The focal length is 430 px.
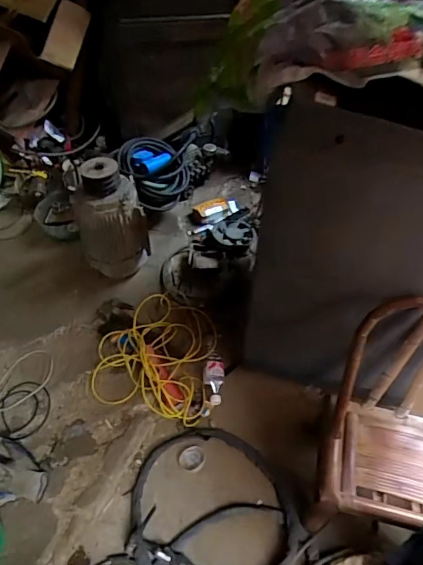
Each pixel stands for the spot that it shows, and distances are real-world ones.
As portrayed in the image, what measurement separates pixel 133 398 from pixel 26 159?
816mm

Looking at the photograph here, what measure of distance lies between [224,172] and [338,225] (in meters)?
0.785

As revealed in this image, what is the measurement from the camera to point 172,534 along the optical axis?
1.050m

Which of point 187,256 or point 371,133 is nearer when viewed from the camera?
point 371,133

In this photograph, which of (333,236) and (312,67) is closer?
(312,67)

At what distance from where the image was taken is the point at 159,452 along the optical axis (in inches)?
45.25

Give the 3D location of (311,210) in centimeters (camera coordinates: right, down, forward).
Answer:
(20.2, -14.7, 86.4)

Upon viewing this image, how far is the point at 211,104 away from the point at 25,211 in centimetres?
83.6

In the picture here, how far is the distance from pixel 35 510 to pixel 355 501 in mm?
721

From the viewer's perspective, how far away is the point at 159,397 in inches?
45.58

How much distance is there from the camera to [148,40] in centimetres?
107.9

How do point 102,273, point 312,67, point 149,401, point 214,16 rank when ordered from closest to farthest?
point 312,67, point 214,16, point 149,401, point 102,273

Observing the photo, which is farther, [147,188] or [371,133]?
[147,188]

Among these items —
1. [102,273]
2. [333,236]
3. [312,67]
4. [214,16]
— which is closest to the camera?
[312,67]

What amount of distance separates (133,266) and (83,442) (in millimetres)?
534

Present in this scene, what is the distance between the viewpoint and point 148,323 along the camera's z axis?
1.326 meters

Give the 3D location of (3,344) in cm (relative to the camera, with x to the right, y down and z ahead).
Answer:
(-58.6, 17.5, 119.8)

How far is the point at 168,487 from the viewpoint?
1.109 meters

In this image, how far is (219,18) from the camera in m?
1.030

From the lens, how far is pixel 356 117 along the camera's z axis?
2.251 ft

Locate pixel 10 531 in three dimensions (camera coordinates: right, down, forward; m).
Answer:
(-0.448, 0.552, 0.946)

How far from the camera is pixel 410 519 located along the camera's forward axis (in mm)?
904

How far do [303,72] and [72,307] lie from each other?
96.2 centimetres
